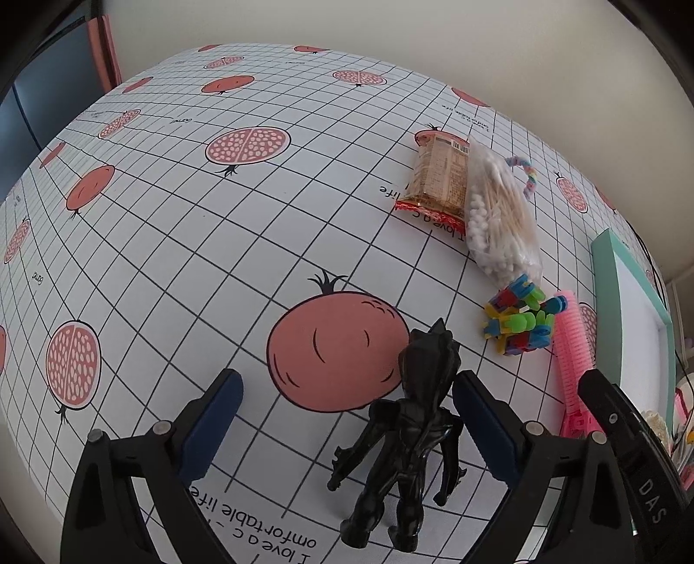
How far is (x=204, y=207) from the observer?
15.5 cm

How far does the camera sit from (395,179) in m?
0.184

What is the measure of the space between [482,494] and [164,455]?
152mm

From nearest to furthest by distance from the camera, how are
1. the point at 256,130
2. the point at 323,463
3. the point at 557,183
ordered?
the point at 323,463 → the point at 256,130 → the point at 557,183

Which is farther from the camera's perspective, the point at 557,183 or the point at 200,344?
the point at 557,183

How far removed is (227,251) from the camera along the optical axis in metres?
0.144

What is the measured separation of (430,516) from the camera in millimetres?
98

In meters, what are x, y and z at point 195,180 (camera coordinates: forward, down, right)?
(0.164, -0.089, -0.113)

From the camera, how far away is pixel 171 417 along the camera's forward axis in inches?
4.08

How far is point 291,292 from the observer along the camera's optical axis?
0.454 feet

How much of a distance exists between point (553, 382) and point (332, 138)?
0.254 meters

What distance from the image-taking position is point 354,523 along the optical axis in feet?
0.260

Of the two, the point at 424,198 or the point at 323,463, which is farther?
the point at 424,198

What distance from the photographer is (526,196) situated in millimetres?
190

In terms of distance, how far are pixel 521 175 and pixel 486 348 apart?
0.706 feet

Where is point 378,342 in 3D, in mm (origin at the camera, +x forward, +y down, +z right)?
(133, 22, 17)

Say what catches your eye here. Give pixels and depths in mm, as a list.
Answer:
- tablecloth [174, 244]: 142 mm
- black figurine [412, 438]: 87 mm

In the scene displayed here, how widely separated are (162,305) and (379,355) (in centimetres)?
12.4
